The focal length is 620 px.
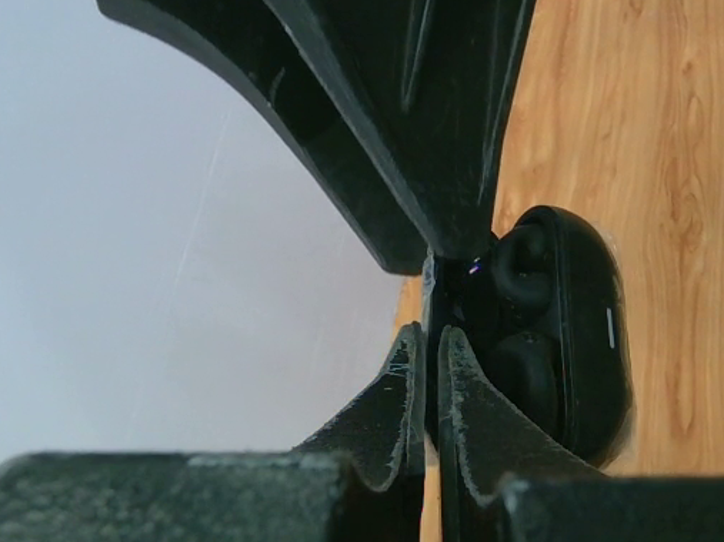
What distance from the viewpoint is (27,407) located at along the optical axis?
497 mm

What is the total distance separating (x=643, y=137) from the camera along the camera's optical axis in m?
0.478

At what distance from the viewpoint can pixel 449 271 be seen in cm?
15.1

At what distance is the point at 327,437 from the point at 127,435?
49.6 centimetres

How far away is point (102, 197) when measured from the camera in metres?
0.544

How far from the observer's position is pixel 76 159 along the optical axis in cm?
53.8

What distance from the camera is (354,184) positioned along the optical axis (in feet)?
0.566

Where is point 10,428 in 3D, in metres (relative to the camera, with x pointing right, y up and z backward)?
(-0.257, -0.116, -0.490)

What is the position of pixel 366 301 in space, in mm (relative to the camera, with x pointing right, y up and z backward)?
(6, -33, -672)

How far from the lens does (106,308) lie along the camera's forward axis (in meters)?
0.535

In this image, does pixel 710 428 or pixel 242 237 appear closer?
pixel 710 428

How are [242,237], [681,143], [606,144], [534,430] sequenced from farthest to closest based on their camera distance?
[242,237]
[606,144]
[681,143]
[534,430]

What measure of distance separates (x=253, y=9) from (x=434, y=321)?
0.098 metres

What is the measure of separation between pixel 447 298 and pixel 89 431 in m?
0.452

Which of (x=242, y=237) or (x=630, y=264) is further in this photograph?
(x=242, y=237)

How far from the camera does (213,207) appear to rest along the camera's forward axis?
0.594 m

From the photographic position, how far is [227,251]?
0.596 m

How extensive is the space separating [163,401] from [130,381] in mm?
32

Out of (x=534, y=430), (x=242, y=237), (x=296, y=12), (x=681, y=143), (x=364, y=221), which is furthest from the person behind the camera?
(x=242, y=237)

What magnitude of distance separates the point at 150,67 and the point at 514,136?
34.9 cm

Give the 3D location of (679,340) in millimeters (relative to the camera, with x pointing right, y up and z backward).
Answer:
(215, -47, -396)

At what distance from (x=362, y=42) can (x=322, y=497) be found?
11.5 cm

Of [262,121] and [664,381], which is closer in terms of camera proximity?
[664,381]
